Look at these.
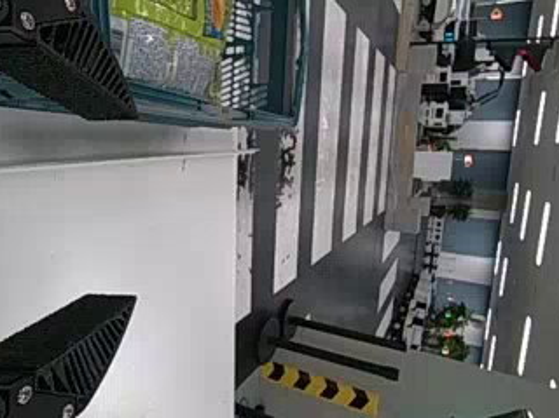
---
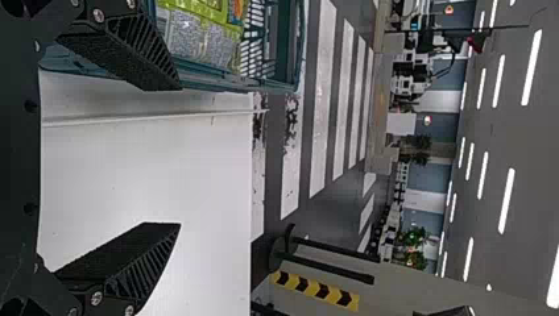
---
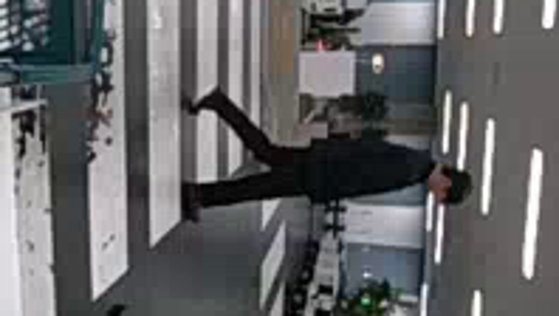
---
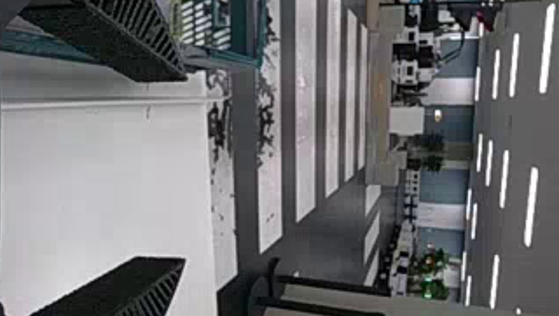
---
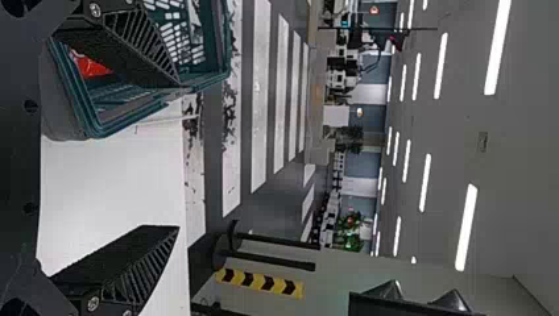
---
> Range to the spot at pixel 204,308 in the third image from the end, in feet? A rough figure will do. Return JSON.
{"estimate_ft": 15}
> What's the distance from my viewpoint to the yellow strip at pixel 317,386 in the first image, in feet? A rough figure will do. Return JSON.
{"estimate_ft": 8}
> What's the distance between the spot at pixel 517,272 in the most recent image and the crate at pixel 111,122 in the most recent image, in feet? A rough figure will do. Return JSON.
{"estimate_ft": 12}
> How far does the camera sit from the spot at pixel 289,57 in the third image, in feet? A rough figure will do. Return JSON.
{"estimate_ft": 25}
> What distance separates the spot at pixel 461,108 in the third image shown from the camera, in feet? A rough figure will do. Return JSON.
{"estimate_ft": 36}
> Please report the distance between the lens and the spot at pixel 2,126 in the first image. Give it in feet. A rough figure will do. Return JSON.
{"estimate_ft": 1}
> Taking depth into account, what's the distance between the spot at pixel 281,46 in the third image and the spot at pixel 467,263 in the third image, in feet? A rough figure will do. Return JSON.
{"estimate_ft": 16}
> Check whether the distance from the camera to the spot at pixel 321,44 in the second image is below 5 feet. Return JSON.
{"estimate": false}
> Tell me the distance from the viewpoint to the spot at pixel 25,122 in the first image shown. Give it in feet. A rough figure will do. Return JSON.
{"estimate_ft": 1}
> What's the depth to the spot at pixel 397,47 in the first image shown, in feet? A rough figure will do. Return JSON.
{"estimate_ft": 19}
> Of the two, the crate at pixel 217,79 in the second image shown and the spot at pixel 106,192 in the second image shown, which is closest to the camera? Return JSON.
{"estimate": "crate at pixel 217,79 in the second image shown"}
